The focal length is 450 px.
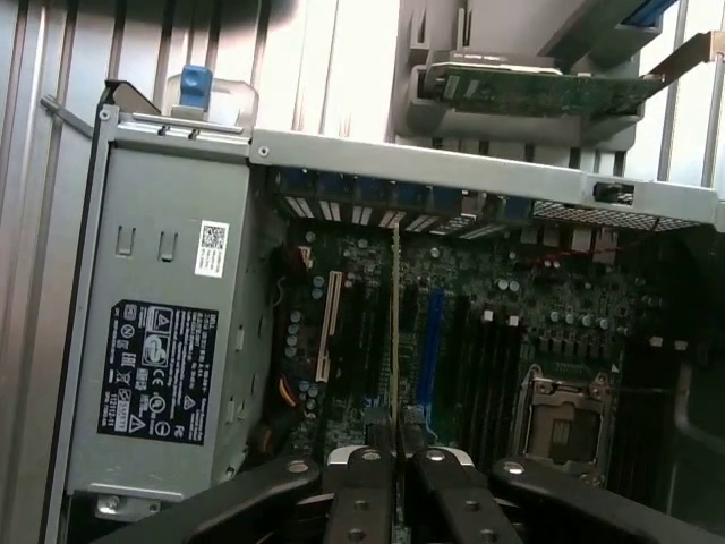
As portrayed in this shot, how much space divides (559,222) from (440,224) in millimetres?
97

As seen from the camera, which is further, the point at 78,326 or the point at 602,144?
the point at 602,144

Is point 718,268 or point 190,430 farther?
point 718,268

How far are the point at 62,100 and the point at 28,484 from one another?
1.013ft

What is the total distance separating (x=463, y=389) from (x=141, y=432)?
0.785ft

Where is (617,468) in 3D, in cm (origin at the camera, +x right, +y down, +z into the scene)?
(20.9, 15.6, 36.0)

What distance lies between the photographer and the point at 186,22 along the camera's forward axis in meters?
0.37

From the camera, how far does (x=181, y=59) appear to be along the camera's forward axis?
0.37 meters

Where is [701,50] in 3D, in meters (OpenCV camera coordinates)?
(0.204, -0.136, 0.264)

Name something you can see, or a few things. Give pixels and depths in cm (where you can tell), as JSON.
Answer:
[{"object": "ram", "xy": [395, 322]}, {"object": "processor socket", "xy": [561, 415], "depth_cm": 35.8}]

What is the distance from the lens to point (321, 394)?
0.35 metres

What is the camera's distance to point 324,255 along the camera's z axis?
0.36 m

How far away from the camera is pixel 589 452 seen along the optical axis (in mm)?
359

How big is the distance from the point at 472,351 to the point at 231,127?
249 millimetres

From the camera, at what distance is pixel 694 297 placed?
358mm

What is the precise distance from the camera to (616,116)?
0.34 m

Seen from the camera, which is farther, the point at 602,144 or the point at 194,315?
the point at 602,144

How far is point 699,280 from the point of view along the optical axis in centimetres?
35.5
